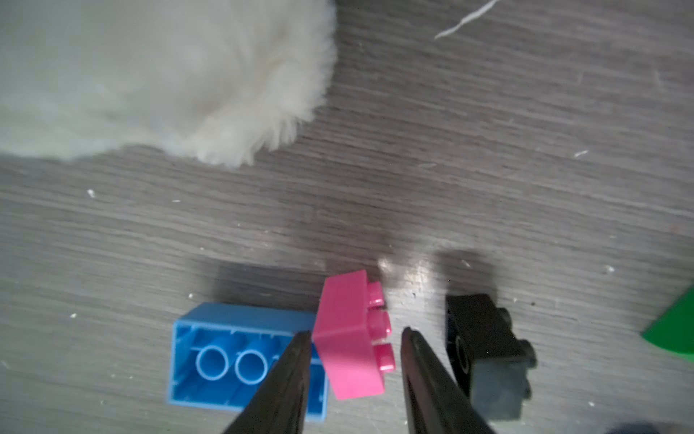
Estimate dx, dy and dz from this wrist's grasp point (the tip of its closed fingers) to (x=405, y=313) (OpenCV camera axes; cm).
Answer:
(2.5, -0.4, 2.1)

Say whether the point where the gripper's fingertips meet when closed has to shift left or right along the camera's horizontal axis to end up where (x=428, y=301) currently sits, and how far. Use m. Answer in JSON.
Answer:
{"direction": "right", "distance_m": 0.035}

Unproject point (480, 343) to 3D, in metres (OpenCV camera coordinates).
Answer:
(0.047, 0.046, 0.089)

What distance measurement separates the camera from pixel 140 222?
0.105 meters

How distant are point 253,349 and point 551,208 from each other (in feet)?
0.426

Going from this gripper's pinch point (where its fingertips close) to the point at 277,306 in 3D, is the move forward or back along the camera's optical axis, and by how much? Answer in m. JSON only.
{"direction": "forward", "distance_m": 0.023}

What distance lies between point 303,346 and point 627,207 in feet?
0.441

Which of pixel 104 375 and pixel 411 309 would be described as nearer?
pixel 411 309

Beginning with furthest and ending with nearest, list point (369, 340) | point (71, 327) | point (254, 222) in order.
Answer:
point (71, 327), point (254, 222), point (369, 340)

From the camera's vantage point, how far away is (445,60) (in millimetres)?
80

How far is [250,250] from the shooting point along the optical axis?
10.8 cm

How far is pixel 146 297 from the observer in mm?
119

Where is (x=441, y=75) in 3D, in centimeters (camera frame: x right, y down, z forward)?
(3.0, -4.2, 8.2)

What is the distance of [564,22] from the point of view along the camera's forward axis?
0.075 m

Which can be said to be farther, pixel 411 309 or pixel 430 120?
pixel 411 309

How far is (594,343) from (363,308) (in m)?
0.122

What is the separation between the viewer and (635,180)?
0.299 feet

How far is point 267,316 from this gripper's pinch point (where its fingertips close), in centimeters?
4.2

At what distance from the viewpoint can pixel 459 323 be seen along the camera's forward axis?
0.098 metres

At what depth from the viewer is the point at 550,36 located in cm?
7.7

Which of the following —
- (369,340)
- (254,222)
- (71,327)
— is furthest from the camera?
(71,327)

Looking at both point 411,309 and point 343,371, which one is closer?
point 343,371

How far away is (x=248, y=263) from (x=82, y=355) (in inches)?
4.64

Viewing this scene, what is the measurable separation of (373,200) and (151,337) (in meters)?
0.136

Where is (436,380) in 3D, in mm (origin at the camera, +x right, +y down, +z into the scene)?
(21, 41, 61)

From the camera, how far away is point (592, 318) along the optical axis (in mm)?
113

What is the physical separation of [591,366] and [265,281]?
16.8 centimetres
